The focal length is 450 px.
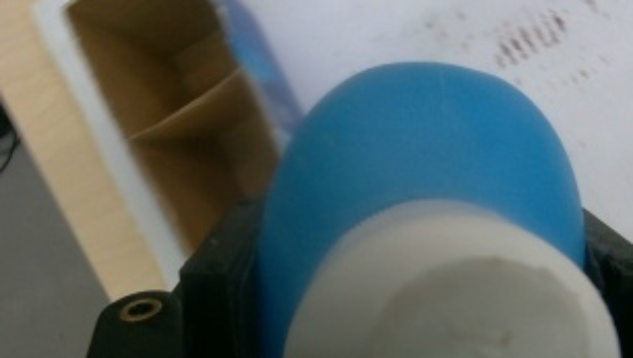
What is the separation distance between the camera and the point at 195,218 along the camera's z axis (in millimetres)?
359

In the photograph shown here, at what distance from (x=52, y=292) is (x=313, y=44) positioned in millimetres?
1250

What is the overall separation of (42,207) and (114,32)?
3.719 feet

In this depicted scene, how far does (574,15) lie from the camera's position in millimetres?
414

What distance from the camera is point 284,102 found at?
1.284 ft

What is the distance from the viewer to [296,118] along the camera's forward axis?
1.355 feet

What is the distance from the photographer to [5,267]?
1368 mm

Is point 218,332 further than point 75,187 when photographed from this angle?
No

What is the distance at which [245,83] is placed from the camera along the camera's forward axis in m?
0.307

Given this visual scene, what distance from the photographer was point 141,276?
537 millimetres

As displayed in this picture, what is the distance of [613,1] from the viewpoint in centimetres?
40.6

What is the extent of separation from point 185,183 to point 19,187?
1.207 metres

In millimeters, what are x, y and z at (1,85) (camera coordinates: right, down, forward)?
(-358, -106, 546)

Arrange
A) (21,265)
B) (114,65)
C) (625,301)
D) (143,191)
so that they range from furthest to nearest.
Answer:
(21,265), (143,191), (114,65), (625,301)

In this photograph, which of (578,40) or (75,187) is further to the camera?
(75,187)

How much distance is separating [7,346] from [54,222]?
41.4 cm

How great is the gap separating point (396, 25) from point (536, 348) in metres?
0.431

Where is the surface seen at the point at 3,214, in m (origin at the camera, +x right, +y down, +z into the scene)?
(-0.889, 0.101, 1.354)

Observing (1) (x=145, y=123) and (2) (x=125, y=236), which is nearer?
(1) (x=145, y=123)

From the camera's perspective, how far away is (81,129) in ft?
1.739

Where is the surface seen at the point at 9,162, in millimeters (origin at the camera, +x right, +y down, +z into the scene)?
(-856, -45, 1333)

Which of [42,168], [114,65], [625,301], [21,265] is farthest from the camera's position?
[21,265]

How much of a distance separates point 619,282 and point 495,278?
3.3cm
